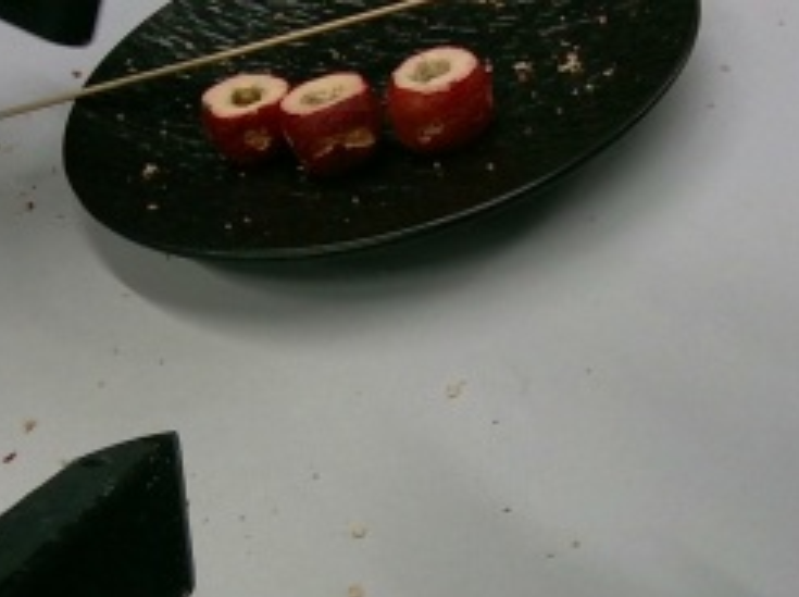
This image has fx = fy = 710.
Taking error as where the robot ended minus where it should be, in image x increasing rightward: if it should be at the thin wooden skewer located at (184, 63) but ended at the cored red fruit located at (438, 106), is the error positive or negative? Positive.
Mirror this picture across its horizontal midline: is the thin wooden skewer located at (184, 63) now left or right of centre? Left.
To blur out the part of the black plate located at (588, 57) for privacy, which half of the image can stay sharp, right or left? Left.
